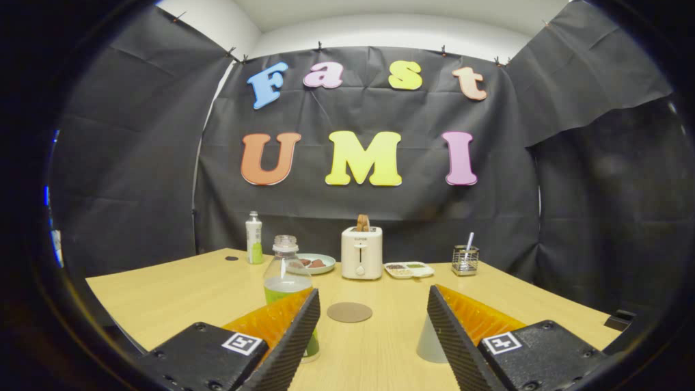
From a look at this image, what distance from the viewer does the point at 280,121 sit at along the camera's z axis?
3.383 feet

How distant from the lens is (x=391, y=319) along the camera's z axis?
35.0 centimetres

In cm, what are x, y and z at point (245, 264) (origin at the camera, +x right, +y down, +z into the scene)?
(-37.6, 27.9, 69.7)

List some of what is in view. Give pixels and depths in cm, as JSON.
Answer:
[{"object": "bottle", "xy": [288, 284], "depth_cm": 21.2}, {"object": "cup", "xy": [430, 345], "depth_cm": 20.3}, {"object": "coaster", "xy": [348, 311], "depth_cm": 39.2}]

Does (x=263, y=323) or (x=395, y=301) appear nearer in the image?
(x=263, y=323)

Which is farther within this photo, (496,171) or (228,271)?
(496,171)

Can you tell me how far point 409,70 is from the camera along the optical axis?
993 millimetres

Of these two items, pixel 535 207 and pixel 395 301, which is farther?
pixel 535 207

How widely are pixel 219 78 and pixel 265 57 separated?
34.1 cm

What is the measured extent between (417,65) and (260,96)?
910 mm

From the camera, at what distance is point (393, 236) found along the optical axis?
90.3cm

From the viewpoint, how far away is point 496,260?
32.22 inches

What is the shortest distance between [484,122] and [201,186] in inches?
59.43

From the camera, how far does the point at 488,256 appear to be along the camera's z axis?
83.5cm

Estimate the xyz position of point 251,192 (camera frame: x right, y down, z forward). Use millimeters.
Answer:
(-466, -19, 989)

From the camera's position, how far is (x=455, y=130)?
92.6 cm

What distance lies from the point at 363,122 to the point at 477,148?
55.8 centimetres

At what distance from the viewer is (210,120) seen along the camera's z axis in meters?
1.034
